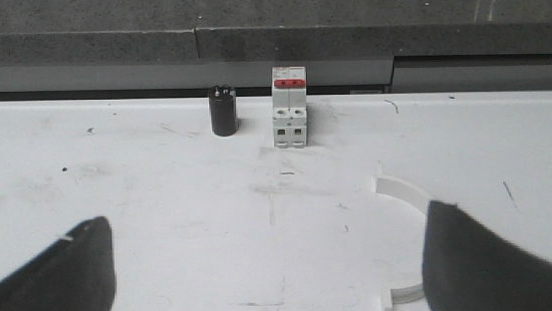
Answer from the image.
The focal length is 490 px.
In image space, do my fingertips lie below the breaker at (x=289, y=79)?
yes
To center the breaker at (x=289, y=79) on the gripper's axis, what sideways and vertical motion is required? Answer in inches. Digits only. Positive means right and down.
[0.8, 2.7]
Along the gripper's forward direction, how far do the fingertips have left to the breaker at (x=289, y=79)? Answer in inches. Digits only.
15.2
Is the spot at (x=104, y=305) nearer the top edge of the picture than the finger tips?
no
